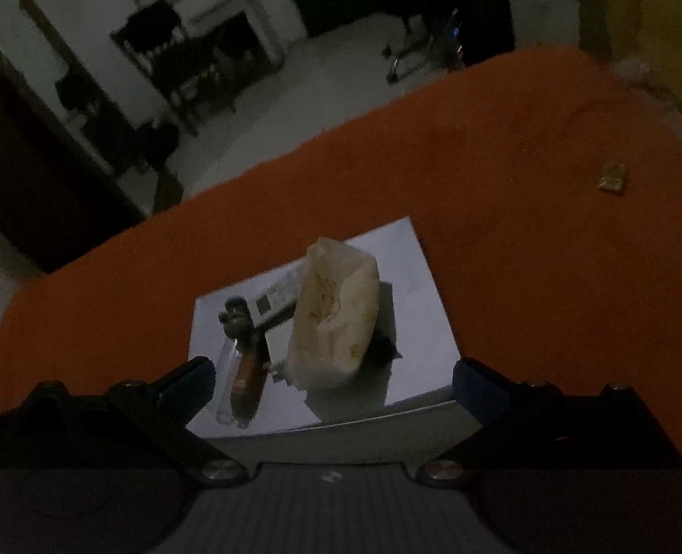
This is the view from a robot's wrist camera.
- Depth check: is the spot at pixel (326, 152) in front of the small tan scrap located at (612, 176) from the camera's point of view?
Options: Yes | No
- No
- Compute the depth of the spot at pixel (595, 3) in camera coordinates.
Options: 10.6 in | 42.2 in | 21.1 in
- 21.1 in
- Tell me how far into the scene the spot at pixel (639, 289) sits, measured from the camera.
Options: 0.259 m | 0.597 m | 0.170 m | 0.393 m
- 0.393 m
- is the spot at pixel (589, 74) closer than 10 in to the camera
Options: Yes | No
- No
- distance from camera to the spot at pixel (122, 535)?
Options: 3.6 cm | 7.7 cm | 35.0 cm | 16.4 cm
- 3.6 cm
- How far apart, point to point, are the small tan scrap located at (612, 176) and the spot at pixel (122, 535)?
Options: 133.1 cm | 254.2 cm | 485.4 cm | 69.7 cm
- 69.7 cm
